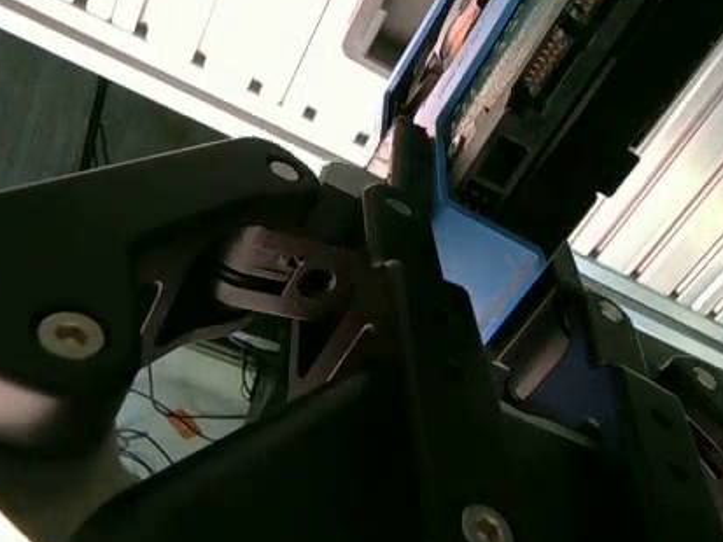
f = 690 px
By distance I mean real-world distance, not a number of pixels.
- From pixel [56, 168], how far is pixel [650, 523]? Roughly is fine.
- 1536 millimetres
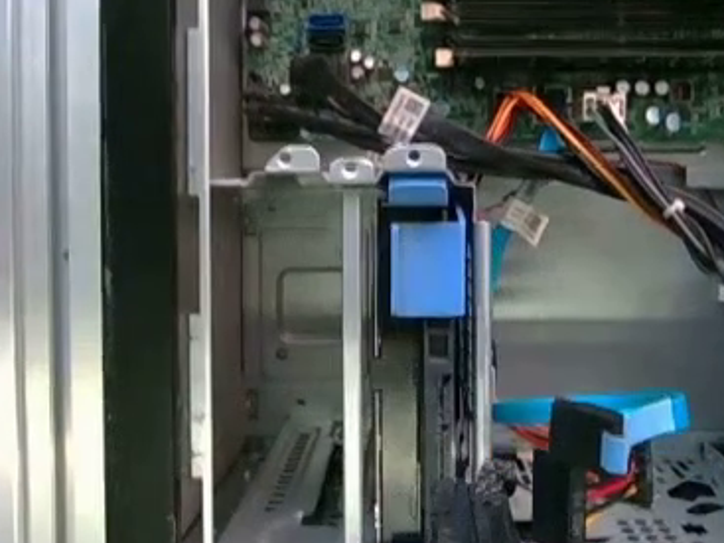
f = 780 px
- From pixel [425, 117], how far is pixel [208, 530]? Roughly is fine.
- 156 millimetres
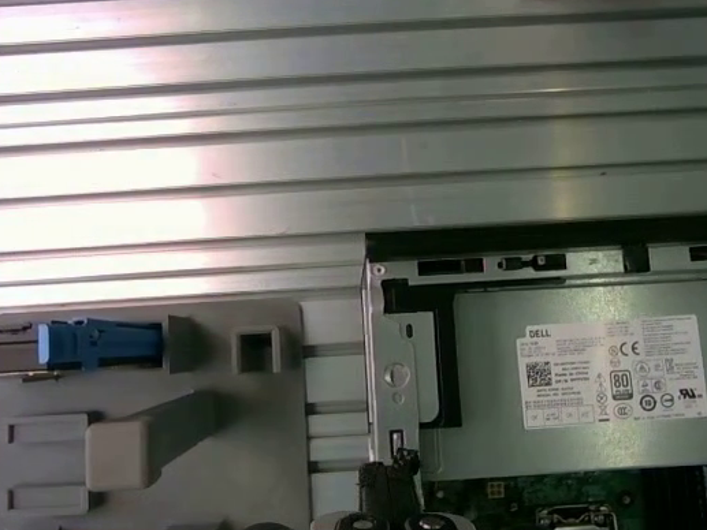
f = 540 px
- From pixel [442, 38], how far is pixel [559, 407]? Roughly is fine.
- 296 millimetres
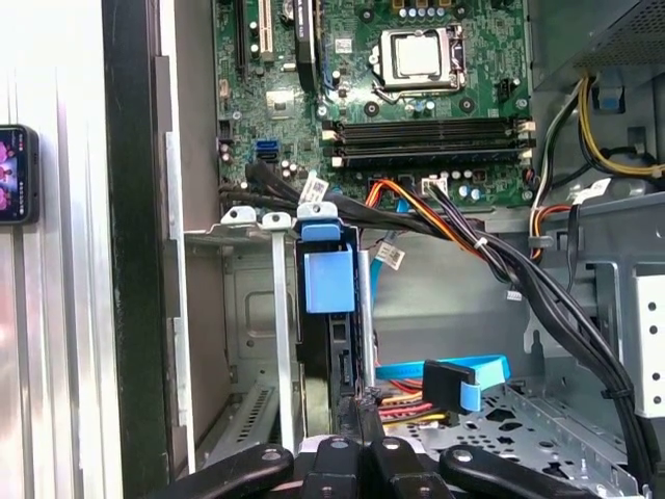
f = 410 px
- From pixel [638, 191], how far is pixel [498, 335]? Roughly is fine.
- 145 millimetres
